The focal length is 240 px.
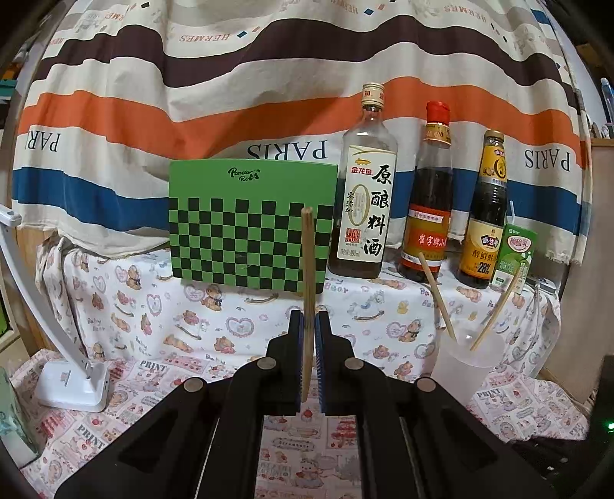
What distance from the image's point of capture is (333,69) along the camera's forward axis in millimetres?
267

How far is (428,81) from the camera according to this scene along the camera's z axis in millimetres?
256

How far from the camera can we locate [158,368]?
0.269 m

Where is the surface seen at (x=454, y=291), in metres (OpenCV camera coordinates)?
(0.205, 0.048, 0.276)

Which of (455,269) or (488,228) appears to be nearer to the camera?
(488,228)

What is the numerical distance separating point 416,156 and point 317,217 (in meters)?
0.180

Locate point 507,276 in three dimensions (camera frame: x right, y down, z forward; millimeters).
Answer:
(341, 34, 289)

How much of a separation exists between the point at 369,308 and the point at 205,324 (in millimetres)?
211

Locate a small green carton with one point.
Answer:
(514, 253)

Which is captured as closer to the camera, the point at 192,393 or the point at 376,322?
the point at 192,393

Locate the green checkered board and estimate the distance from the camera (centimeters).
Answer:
[250,227], 22.3 centimeters

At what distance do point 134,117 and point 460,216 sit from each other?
491 millimetres

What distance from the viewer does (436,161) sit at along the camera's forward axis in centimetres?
25.9

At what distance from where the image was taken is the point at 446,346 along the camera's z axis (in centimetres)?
24.1

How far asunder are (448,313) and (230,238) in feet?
0.967

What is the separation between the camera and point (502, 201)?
0.809 ft

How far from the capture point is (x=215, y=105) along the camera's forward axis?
0.789 feet

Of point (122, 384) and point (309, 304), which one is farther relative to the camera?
point (122, 384)

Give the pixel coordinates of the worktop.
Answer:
(160, 400)

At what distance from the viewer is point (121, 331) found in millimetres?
297
